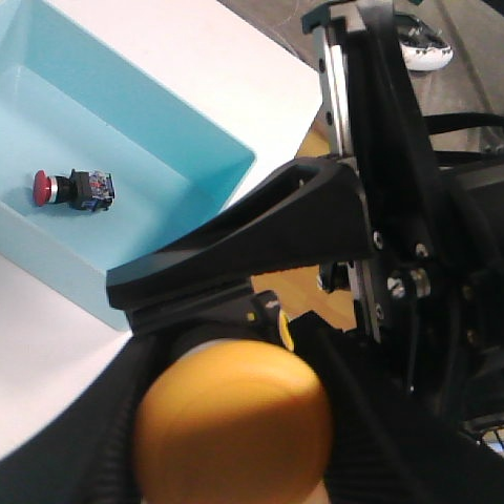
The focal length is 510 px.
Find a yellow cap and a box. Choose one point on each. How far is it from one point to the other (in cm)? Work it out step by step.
Yellow cap: pixel (232, 420), depth ≈ 9.0 cm
Box: pixel (175, 227), depth ≈ 61.7 cm
Gap across the image ≈ 9.2 cm
Depth gap = 61.7 - 9.0 = 52.7 cm
Straight-line distance = √(gap across the image² + depth gap²) = √(9.2² + 52.7²) = 53.5 cm
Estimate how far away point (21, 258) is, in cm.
49.6
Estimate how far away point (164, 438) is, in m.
0.090
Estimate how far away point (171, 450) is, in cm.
9.0
